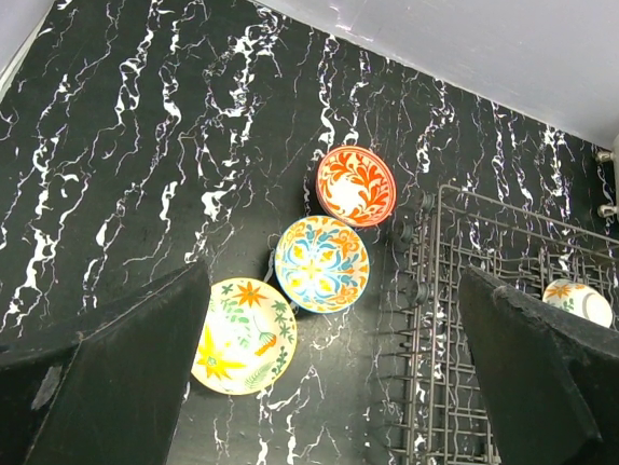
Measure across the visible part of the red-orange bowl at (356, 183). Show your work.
True size ≈ 11.4 cm
Edge pixels: (356, 146), (356, 227)
Size in the image = 227 - 146 = 81 px
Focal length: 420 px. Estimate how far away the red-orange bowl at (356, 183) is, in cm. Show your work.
Depth = focal length * true size / size in the image = 420 * 11.4 / 81 = 59.1 cm
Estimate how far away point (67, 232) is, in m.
0.468
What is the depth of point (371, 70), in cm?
71.4
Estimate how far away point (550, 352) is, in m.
0.082
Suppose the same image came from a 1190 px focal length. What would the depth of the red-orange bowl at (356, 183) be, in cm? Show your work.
Depth = focal length * true size / size in the image = 1190 * 11.4 / 81 = 167.5 cm
